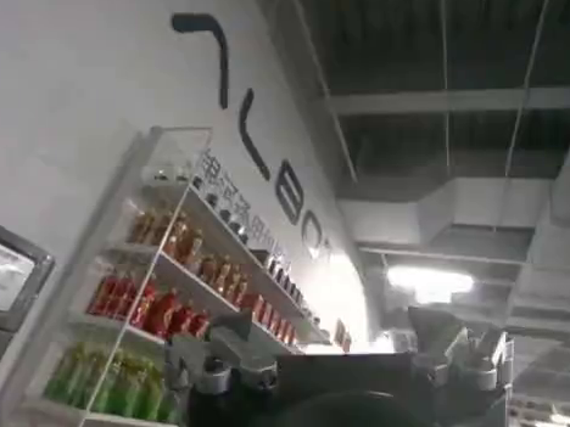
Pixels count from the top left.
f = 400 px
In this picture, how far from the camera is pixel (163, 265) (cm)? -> 173
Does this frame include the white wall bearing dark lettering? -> yes
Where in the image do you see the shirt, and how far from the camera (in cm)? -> no shirt visible
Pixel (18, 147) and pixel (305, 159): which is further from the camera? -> pixel (305, 159)
